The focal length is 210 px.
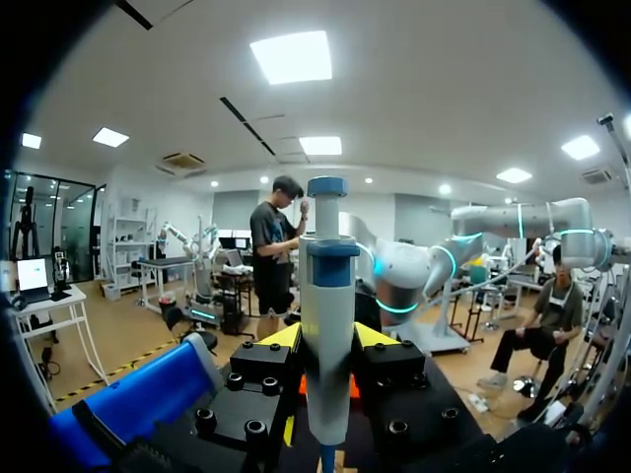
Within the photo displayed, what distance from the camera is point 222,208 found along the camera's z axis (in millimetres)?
5718

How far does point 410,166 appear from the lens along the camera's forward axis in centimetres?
349.3

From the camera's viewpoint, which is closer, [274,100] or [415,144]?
[274,100]

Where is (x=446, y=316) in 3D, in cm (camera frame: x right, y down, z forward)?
(144.2, 84.1, 211.5)

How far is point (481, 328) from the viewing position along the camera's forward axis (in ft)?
7.663

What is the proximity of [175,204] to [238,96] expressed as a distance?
3.979m

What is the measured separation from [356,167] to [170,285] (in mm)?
4715

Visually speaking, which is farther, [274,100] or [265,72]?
[274,100]

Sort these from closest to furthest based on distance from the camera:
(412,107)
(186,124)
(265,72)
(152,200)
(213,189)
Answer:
(265,72)
(412,107)
(186,124)
(152,200)
(213,189)

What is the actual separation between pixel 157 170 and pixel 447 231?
7210 millimetres

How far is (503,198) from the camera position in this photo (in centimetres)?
404.6

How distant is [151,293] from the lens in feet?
9.649

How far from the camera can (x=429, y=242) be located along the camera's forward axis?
5186 mm

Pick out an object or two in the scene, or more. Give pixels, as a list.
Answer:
- white pipette (327, 326)

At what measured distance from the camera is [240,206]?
5.664 m

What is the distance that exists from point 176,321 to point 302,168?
3.397m

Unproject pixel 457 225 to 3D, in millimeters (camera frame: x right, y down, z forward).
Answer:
(414, -68, 561)

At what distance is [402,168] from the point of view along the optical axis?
355.3cm
